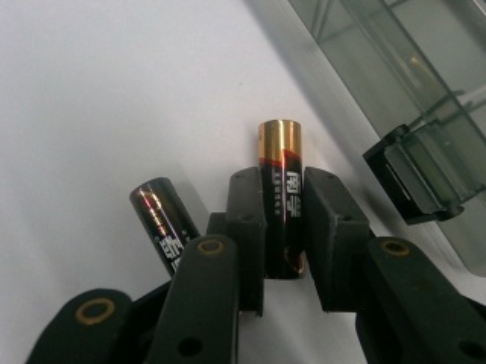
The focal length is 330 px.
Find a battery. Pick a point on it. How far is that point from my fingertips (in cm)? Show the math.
Where the fingertips would meet: at (277, 200), depth ≈ 11.2 cm
Battery: at (154, 199), depth ≈ 10.0 cm
Ahead = object depth - fingertip depth = 10.0 - 11.2 = -1.2 cm
Right of the fingertips ≈ -3.8 cm
Down from the fingertips ≈ -0.1 cm
Straight-line distance = √(ahead² + right² + down²) = √((-1.2)² + (-3.8)² + (-0.1)²) = 4.0 cm
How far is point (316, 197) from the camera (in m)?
0.081
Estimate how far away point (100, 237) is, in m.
0.112
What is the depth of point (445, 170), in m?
0.079
